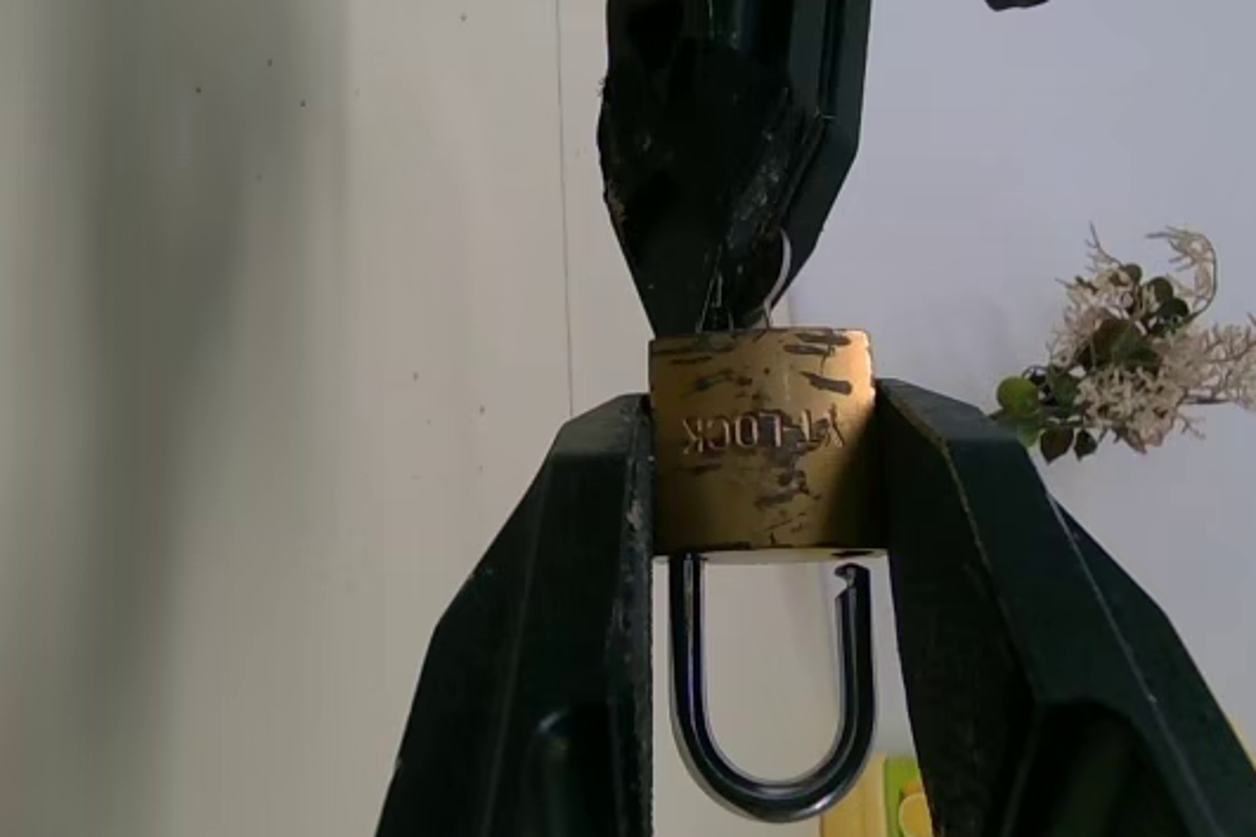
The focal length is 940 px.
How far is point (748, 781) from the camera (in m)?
0.098
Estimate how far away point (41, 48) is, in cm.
16.3
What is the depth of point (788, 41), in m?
0.107
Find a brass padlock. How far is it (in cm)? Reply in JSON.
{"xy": [758, 410], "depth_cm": 9.5}
